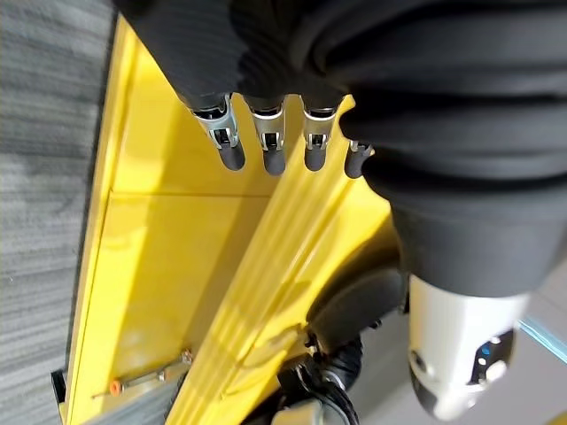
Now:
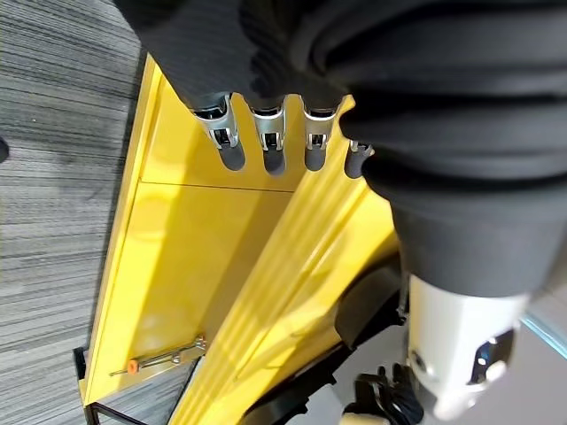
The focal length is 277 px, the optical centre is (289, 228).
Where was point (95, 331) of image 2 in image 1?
[73, 351]
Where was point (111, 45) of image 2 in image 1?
[74, 48]
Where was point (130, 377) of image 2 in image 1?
[114, 399]
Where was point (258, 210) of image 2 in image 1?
[240, 215]
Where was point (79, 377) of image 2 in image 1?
[59, 401]
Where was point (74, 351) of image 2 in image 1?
[53, 373]
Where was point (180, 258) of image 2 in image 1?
[160, 270]
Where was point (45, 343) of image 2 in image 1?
[20, 367]
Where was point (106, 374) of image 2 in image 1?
[88, 397]
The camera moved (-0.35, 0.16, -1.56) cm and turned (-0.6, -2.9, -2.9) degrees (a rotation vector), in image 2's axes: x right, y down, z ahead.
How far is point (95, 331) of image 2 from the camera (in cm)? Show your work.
Match in image 1: (73, 351)
Lens distortion: small
With the camera's turn undone = (73, 351) rotated by (0.6, 2.9, 2.9) degrees = (90, 333)
Shift in x = 90 - 95 = -5 px, too small to triangulate
Depth by eye ≈ 66.4 cm
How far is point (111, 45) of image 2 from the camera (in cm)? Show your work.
Match in image 1: (74, 48)
Lens distortion: small
With the camera's turn undone = (74, 48) rotated by (0.6, 2.9, 2.9) degrees = (103, 40)
Shift in x = 103 - 111 = -8 px, too small to triangulate
Depth by eye ≈ 52.2 cm
